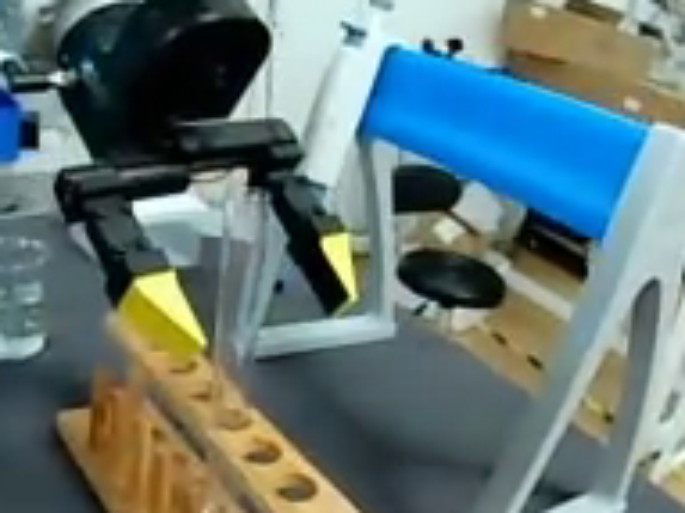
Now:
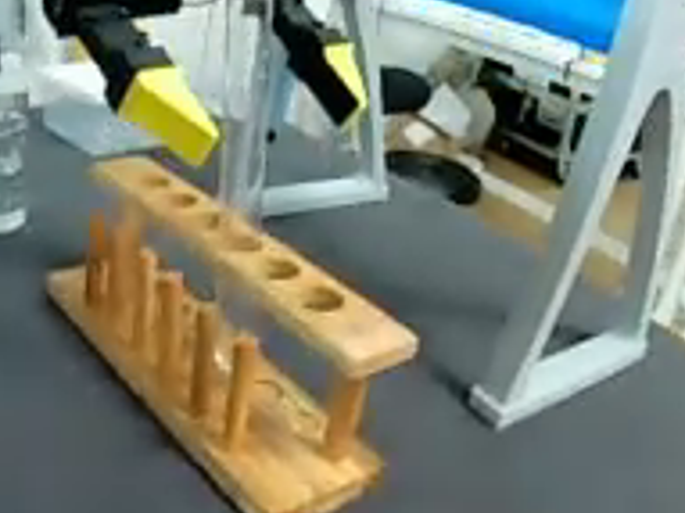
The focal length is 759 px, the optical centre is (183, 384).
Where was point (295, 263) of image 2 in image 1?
[278, 444]
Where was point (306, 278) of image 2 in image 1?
[285, 462]
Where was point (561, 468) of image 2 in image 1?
out of view
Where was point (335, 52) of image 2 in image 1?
[332, 242]
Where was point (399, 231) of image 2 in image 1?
[400, 376]
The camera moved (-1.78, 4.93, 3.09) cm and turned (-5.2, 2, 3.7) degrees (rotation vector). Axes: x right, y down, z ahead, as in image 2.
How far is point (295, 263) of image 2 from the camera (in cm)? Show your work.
In image 1: (278, 444)
Lens distortion: small
Without the rotation = (278, 444) rotated by (5.2, -2, -3.7) degrees = (252, 370)
Shift in y = 370 - 263 = 107 px
Pixels from centre = 370 - 384 = -14 px
Depth = (focal length × move down - pixels from centre × move ahead) / shift = (759 × 4.93 - (-14) × 3.09) / 107 = (3741.87 - (-43.26)) / 107 = 3785.13 / 107 = 35.4 cm
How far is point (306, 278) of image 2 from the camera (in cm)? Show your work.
In image 1: (285, 462)
Lens distortion: small
Without the rotation = (285, 462) rotated by (5.2, -2, -3.7) degrees = (260, 387)
Shift in y = 387 - 278 = 109 px
Pixels from centre = 387 - 384 = 3 px
Depth = (focal length × move down - pixels from centre × move ahead) / shift = (759 × 4.93 - 3 × 3.09) / 109 = (3741.87 - 9.27) / 109 = 3732.6 / 109 = 34.2 cm
